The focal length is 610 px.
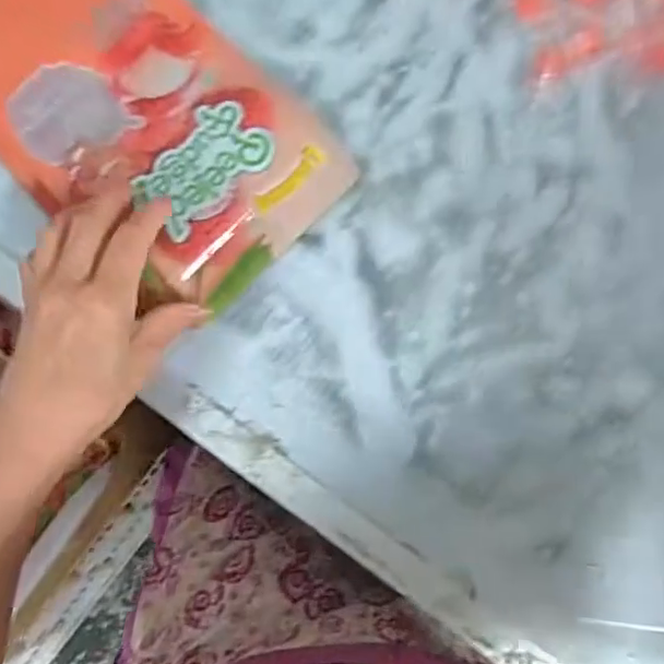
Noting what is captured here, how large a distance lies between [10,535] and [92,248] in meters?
0.16

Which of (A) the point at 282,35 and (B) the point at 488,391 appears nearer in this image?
(B) the point at 488,391

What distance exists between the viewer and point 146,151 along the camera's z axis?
0.41 m

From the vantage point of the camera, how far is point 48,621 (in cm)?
84.8

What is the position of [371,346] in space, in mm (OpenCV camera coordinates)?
(26, 11, 403)

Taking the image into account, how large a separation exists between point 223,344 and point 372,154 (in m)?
0.17

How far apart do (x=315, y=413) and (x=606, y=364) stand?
19.6cm

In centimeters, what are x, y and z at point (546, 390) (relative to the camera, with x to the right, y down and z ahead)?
(14.1, 3.9, 39.8)

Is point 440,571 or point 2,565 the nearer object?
point 2,565

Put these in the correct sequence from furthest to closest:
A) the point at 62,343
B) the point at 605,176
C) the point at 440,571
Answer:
the point at 605,176, the point at 440,571, the point at 62,343

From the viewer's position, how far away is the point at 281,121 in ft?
1.38

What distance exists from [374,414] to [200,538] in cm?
18.0

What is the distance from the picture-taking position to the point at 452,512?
38.0 cm

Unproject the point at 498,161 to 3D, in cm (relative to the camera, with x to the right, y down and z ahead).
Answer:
(11.4, -11.5, 42.9)

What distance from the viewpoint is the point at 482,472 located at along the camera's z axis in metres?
0.39

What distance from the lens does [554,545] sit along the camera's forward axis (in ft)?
1.23

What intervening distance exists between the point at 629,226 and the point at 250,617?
38.0 cm

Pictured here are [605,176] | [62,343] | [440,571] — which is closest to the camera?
[62,343]

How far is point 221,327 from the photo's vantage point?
40.2cm

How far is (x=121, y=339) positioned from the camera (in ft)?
1.07

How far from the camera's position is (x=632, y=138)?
0.43 metres

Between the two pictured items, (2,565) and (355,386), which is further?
(355,386)

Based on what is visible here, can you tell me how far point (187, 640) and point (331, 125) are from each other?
0.37m
